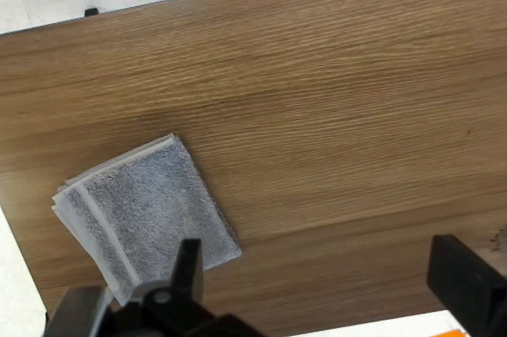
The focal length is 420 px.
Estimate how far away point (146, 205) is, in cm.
47.8
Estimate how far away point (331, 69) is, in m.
0.444
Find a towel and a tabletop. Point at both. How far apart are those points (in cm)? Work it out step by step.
Towel: at (143, 207), depth ≈ 47.9 cm
Tabletop: at (367, 142), depth ≈ 47.4 cm
Offset across the image ≈ 26.3 cm
Depth offset = 47.9 − 47.4 = 0.5 cm
Straight-line distance = √(offset across the image² + depth offset²) = √(26.3² + 0.5²) = 26.3 cm
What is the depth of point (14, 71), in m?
0.443
